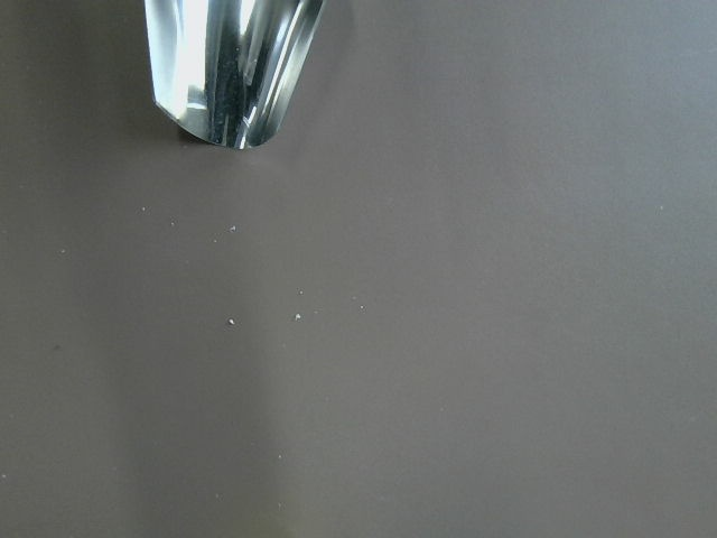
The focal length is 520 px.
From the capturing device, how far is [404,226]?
12.10 inches

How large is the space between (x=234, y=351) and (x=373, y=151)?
0.478 ft

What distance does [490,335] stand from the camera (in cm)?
31.5

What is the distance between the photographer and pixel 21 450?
0.319m

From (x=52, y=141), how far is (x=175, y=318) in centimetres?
12.5

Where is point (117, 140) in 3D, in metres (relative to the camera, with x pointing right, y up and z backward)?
(-0.141, 0.074, -0.302)

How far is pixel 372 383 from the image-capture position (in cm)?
31.7

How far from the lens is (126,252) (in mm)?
308

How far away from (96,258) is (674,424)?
1.204 feet

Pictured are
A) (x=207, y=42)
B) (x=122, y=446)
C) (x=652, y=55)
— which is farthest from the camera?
(x=122, y=446)

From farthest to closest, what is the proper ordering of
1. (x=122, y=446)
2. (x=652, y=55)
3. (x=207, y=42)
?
1. (x=122, y=446)
2. (x=652, y=55)
3. (x=207, y=42)

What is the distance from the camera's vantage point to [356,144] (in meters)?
0.303

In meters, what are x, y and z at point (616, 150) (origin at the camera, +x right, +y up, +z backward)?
(0.151, 0.069, -0.304)

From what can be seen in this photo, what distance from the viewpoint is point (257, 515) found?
0.324 m

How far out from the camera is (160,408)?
31.7cm

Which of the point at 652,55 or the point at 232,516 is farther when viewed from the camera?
the point at 232,516

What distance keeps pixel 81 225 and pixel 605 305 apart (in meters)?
0.317

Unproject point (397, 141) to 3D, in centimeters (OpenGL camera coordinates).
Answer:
(2.2, 7.3, -30.3)

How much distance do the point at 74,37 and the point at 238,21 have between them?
10.1 centimetres

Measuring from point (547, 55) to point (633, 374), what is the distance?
198 millimetres

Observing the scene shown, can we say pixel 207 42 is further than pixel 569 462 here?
No

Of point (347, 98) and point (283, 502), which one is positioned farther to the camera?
point (283, 502)

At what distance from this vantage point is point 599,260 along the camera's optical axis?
31.1 cm
